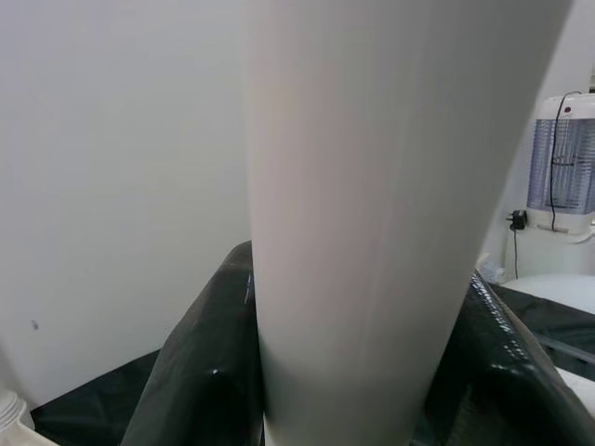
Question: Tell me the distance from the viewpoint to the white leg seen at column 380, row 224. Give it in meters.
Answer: 0.059 meters

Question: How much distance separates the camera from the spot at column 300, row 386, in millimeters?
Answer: 61 millimeters

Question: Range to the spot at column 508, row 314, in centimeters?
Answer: 6.2 centimeters

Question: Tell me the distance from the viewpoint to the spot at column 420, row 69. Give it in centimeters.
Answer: 4.9 centimeters

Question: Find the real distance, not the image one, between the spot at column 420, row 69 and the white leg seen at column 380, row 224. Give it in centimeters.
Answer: 2.3 centimeters

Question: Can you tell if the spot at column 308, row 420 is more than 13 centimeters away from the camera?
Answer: No

